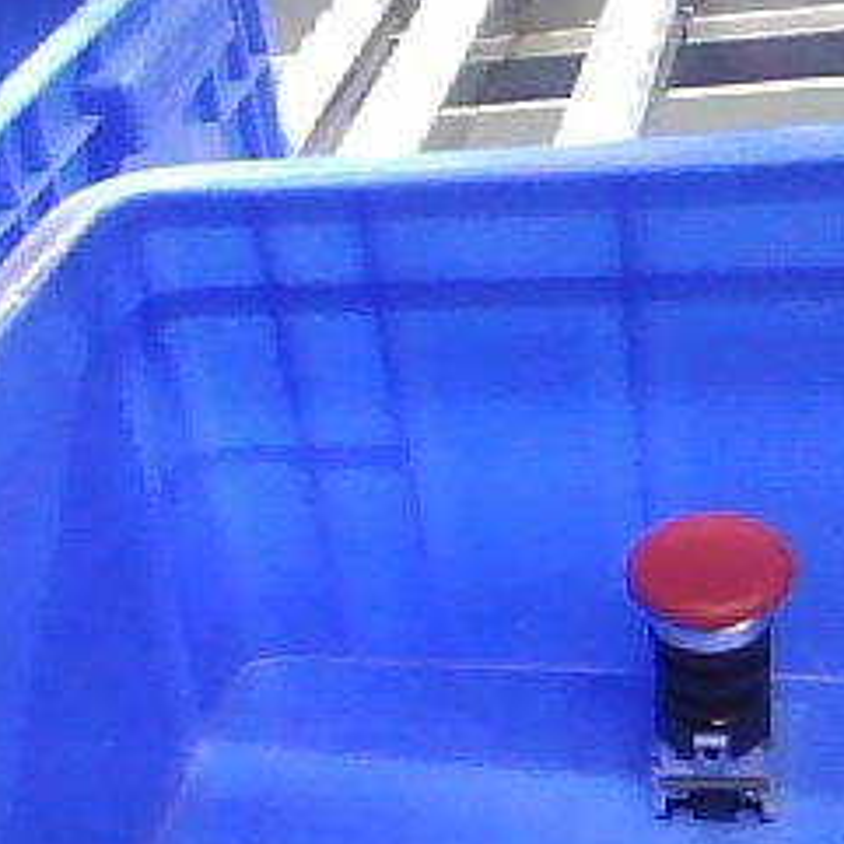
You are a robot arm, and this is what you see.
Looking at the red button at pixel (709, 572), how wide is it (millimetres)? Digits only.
39
